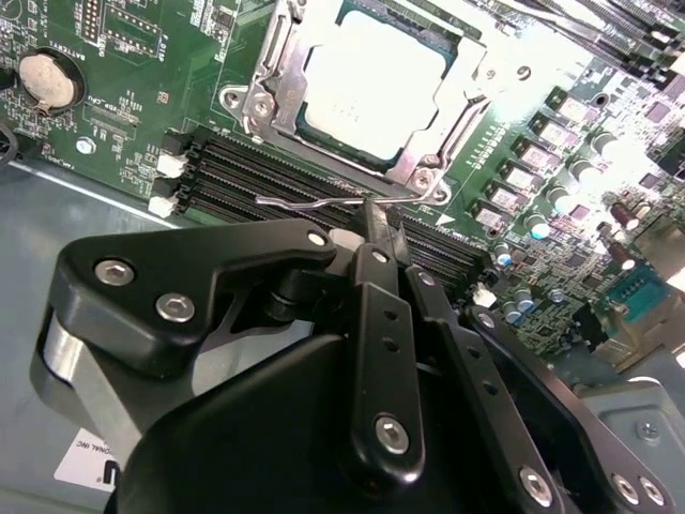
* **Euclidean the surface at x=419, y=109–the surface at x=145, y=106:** 0.109 m.
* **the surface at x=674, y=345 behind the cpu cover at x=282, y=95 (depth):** 0.025 m.
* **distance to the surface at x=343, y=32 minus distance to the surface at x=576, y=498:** 0.062 m.
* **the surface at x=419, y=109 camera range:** 0.156 m.
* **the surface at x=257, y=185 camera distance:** 0.183 m.
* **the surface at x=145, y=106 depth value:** 0.169 m.
